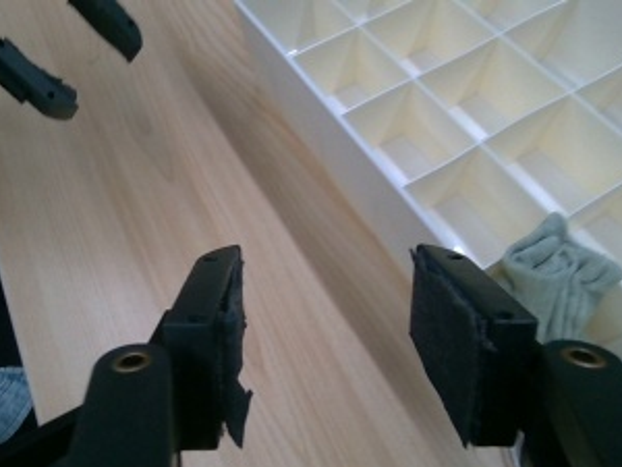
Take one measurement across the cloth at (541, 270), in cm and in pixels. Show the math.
Physical size ~ 4.6 cm
Edges: (513, 245), (591, 314)
Apparent size = sqrt((591 - 513)**2 + (314 - 245)**2) = 104 px
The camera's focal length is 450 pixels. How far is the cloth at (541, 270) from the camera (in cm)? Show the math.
Distance = focal length * physical size / apparent size = 450 * 4.6 / 104 = 19.9 cm
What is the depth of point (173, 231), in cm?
28.9
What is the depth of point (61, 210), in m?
0.31
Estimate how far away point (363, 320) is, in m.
0.25
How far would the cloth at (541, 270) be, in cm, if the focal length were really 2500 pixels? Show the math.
Distance = focal length * physical size / apparent size = 2500 * 4.6 / 104 = 110.6 cm
